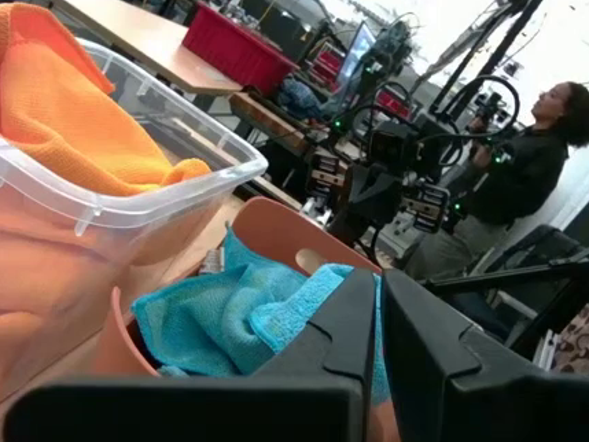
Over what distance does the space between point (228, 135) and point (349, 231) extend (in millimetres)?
346

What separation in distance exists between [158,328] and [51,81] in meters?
0.163

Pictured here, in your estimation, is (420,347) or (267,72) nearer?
(420,347)

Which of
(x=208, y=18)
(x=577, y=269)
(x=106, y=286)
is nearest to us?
(x=106, y=286)

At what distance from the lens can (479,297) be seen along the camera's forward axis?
238.7 cm

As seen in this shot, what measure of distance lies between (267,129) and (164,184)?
1454 millimetres

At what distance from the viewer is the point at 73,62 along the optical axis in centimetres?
32.3

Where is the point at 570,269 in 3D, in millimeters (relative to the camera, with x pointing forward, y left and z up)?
(649, -429, -76)

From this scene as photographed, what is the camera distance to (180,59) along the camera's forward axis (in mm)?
1643

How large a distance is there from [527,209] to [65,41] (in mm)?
2094

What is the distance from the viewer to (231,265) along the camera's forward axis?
12.94 inches

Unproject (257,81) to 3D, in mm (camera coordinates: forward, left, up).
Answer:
(1981, 159, 616)

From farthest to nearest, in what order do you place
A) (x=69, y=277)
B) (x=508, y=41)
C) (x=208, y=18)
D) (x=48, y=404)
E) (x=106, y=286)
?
1. (x=208, y=18)
2. (x=508, y=41)
3. (x=106, y=286)
4. (x=69, y=277)
5. (x=48, y=404)

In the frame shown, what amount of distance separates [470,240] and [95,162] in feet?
6.507

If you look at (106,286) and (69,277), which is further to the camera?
(106,286)

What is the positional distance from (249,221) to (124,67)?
0.173 metres

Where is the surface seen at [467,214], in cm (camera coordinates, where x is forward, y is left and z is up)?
(195.0, -78.6, 2.8)

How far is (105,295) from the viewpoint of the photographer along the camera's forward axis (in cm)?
28.2

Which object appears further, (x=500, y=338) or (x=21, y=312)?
(x=500, y=338)

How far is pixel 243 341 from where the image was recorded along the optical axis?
24.9 cm

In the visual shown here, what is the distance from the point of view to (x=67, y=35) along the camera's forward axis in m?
0.316

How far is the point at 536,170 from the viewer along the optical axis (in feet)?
6.266

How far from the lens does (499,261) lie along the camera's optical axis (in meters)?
2.575
